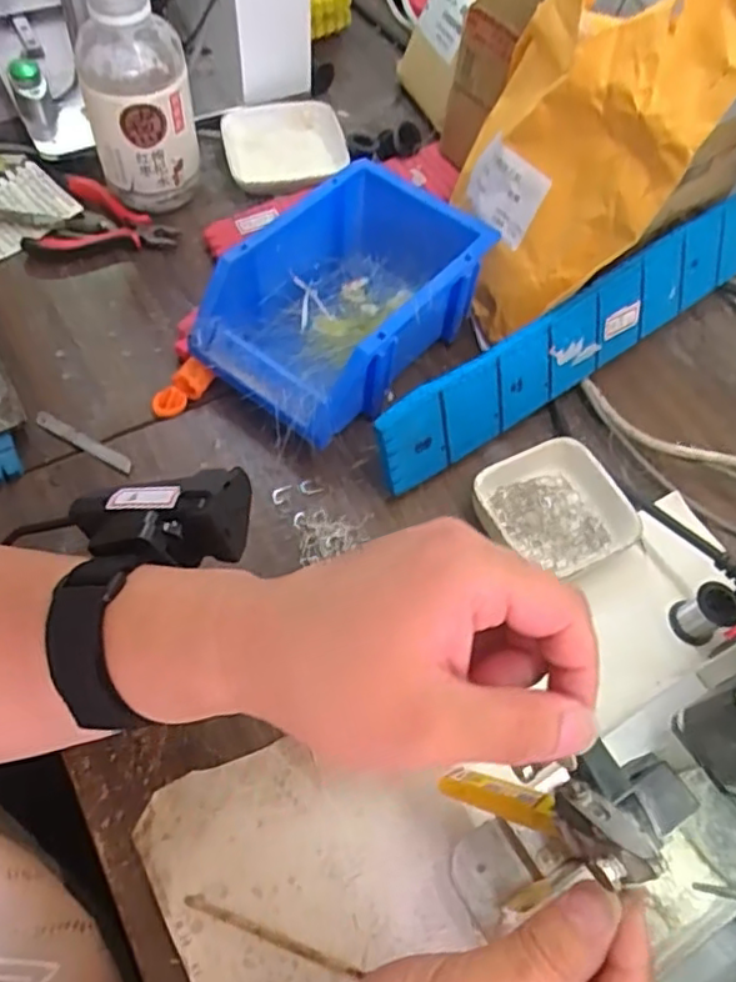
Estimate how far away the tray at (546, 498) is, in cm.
46.1
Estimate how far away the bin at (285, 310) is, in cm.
50.6
